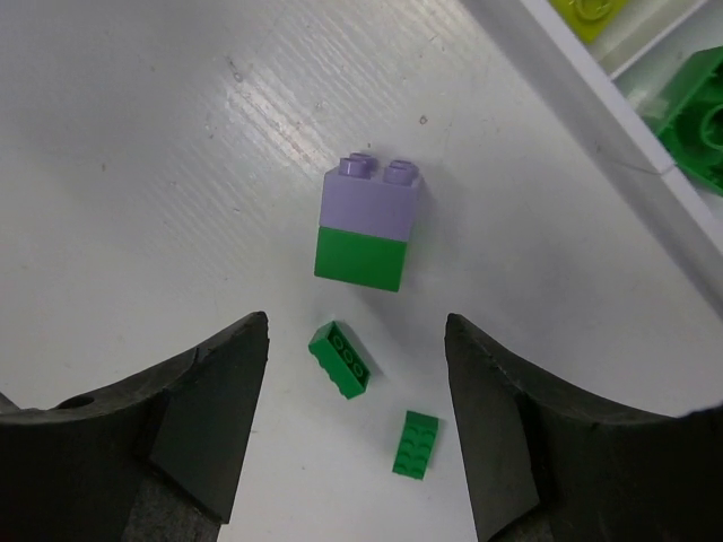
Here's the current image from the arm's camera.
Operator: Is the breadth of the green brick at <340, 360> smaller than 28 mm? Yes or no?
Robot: yes
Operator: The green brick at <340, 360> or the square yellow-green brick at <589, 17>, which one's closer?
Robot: the square yellow-green brick
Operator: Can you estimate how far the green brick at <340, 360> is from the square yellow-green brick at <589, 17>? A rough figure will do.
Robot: about 6 in
